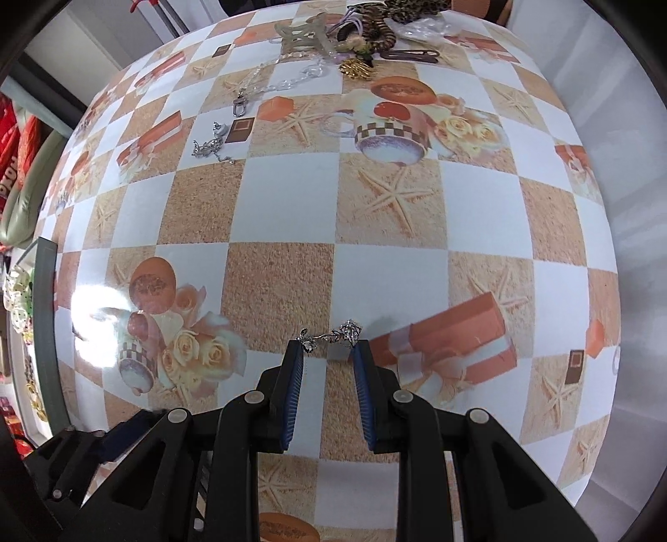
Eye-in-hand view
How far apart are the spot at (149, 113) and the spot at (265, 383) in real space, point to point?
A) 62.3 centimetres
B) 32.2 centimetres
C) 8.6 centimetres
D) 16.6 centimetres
B
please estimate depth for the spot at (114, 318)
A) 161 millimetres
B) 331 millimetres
A
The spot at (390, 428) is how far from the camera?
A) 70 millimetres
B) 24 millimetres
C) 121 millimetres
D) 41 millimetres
A
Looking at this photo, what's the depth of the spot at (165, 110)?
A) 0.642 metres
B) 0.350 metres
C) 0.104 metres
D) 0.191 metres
D
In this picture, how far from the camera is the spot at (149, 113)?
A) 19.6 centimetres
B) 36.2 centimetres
A
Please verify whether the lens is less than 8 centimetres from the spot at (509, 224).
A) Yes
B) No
B
